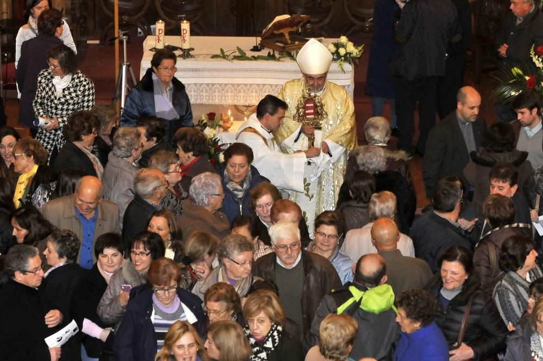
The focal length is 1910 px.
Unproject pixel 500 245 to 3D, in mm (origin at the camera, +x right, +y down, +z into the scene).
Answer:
(1469, 416, 12231)

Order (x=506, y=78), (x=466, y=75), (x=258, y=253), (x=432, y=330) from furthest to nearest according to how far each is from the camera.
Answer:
(x=466, y=75)
(x=506, y=78)
(x=258, y=253)
(x=432, y=330)

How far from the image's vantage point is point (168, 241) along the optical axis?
482 inches

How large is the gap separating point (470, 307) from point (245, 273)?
1.32 metres

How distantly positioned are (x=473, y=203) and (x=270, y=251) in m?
2.91

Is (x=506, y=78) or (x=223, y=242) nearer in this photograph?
(x=223, y=242)

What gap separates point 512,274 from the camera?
11553mm

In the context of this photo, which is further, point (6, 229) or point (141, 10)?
point (141, 10)

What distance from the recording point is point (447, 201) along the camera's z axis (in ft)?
42.3

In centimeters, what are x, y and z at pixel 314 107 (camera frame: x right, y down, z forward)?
(36, -61, 1615)

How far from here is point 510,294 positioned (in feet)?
37.7

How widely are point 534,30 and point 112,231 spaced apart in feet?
22.6

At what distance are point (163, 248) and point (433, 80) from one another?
29.6ft

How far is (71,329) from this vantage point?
11.3 m

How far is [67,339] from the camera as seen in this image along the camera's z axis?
36.8 ft

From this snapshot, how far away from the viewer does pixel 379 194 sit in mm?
12961

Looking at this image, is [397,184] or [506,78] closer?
[397,184]

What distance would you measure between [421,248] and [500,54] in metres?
6.64

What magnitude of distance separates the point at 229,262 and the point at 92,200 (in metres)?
1.96

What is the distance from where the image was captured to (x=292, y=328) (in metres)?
10.4

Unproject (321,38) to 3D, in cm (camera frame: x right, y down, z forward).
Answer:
(55, -155, 2077)

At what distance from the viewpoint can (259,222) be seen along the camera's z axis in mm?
12999

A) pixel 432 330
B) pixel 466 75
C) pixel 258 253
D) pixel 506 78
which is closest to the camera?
pixel 432 330
